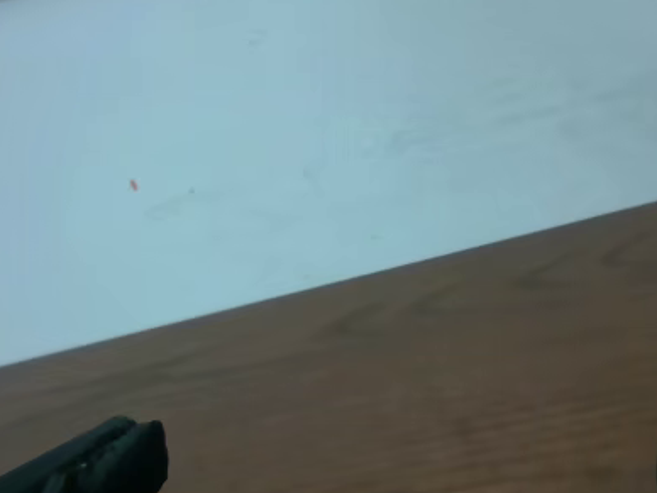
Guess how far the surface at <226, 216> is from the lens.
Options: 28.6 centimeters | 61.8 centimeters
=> 61.8 centimeters
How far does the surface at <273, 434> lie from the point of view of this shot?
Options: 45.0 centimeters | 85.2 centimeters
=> 45.0 centimeters
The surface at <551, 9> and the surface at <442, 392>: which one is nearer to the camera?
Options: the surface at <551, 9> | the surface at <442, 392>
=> the surface at <442, 392>
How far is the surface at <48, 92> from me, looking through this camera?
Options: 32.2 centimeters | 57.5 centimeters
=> 57.5 centimeters
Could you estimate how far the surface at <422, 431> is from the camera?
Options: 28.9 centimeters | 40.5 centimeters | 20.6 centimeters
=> 40.5 centimeters
